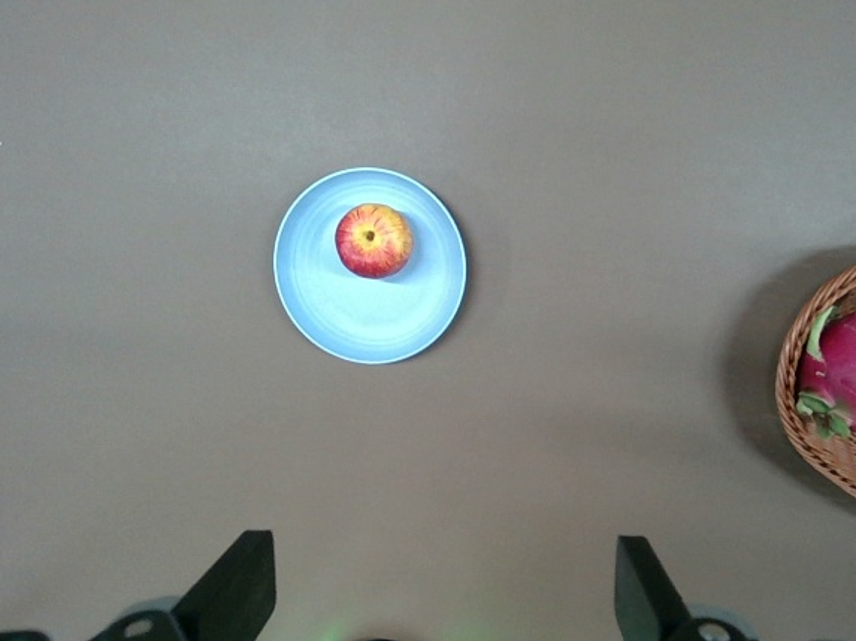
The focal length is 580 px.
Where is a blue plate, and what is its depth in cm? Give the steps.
Pixel: (374, 314)
Edges: (370, 168), (370, 363)
Size in the image = 363 - 168 = 195 px
Real size ≈ 19.9 cm
Depth = focal length * real size / size in the image = 580 * 19.9 / 195 = 59.2 cm
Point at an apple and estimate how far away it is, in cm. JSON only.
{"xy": [374, 239], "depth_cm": 54.2}
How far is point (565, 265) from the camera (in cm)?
59.8
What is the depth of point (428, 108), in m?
0.57
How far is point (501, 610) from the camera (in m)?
0.68
